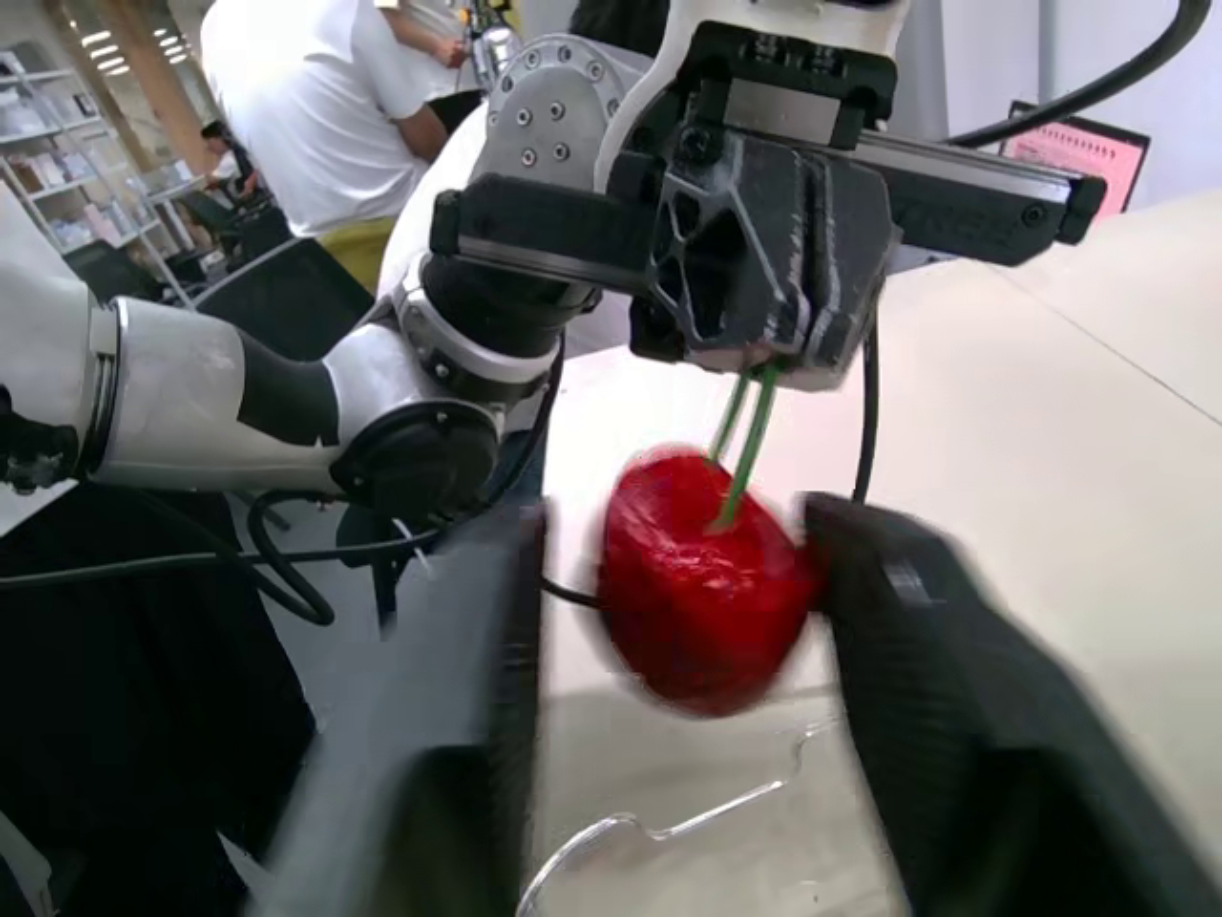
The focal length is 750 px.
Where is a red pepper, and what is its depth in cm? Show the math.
Location: (701, 602)
Endpoints: (609, 506), (779, 668)
Span in the image = √((779 - 609)² + (668 - 506)²) = 235 px
Real span ≈ 2.8 cm
Distance = focal length × real span / span in the image = 750 × 2.8 / 235 = 8.9 cm
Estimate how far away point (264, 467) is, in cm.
27.5
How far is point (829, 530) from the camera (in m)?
0.09
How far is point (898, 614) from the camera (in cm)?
7.0
